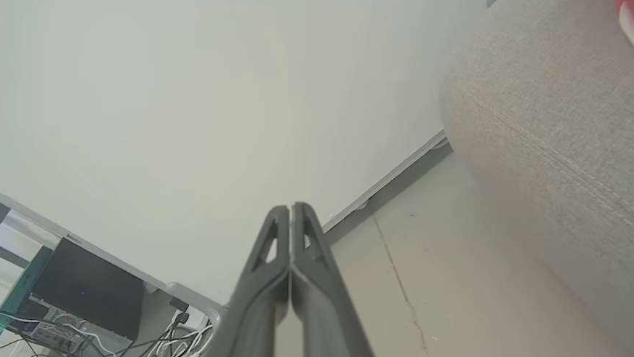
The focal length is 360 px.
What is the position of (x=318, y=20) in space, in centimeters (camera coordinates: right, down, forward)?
(0.1, -27.5, 62.5)

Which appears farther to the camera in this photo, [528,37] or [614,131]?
[528,37]

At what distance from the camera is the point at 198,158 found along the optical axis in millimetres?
716

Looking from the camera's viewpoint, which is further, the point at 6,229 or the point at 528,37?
the point at 6,229

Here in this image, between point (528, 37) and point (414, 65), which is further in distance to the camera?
point (414, 65)

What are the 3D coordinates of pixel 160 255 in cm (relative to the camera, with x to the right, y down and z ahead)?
(-37.9, 18.7, 83.0)

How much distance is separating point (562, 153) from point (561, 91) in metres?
0.049

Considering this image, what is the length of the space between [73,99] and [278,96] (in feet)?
1.237

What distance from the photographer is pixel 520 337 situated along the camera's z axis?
50.7cm

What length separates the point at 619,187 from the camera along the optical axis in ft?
0.680

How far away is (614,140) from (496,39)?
179 millimetres

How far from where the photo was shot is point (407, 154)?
2.598 ft

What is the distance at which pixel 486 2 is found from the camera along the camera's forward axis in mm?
655

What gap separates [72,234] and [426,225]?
778mm

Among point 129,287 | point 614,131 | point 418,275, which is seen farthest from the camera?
point 129,287

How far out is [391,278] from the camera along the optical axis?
72.5 cm

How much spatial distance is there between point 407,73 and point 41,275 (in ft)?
5.059

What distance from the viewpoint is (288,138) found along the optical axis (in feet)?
2.385

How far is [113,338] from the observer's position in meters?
1.394

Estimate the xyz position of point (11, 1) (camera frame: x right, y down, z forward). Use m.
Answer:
(-0.491, -0.286, 0.525)

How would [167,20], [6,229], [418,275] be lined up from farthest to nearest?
1. [6,229]
2. [418,275]
3. [167,20]

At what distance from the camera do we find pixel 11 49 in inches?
21.98

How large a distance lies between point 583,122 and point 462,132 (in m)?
0.154
